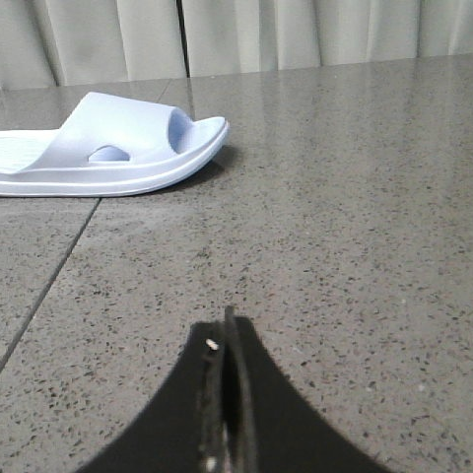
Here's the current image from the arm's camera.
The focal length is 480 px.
What depth would a depth sensor at the camera report for the slipper at x=116, y=147? Round it. Answer in a sentence.
Answer:
I'd estimate 14in.
The slipper at x=116, y=147, relative to the gripper: left side or right side? Answer in a sentence.
Answer:
I'm going with left.
